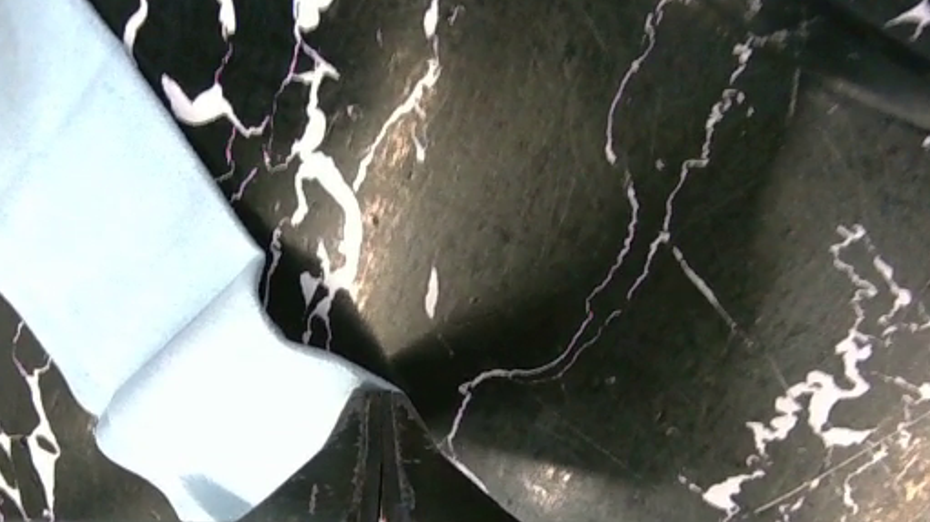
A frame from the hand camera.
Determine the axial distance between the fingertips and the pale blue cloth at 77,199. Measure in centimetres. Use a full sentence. Counting only the direction the gripper points, the pale blue cloth at 77,199 is ahead of the jaw tips by 4.3 cm.
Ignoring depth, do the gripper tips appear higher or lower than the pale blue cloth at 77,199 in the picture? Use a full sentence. In the picture, the gripper tips appear lower than the pale blue cloth at 77,199.
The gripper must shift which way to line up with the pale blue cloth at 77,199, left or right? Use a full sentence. The pale blue cloth at 77,199 is positioned to the gripper's left.
